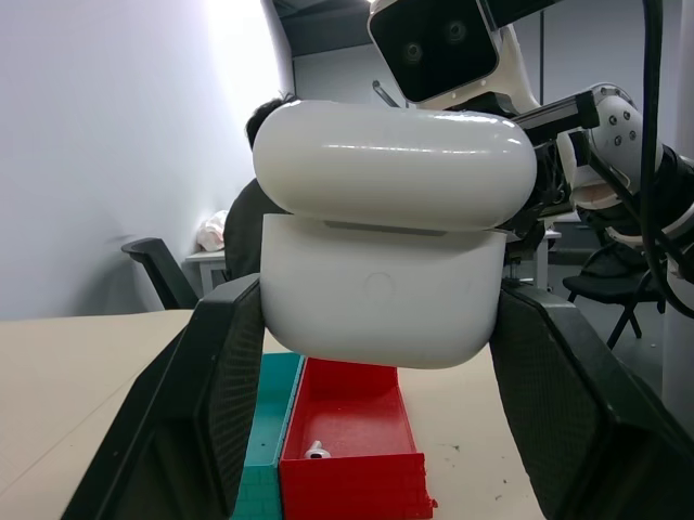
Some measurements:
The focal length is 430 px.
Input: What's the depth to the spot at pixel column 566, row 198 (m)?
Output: 0.179 m
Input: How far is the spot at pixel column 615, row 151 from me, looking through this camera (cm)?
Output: 22.8 cm
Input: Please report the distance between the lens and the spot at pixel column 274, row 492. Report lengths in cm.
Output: 20.8 cm
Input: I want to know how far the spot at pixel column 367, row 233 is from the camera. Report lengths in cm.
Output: 8.5 cm
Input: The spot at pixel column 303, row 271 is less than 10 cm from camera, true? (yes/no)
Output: yes
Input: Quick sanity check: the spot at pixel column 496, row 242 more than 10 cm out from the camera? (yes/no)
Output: no
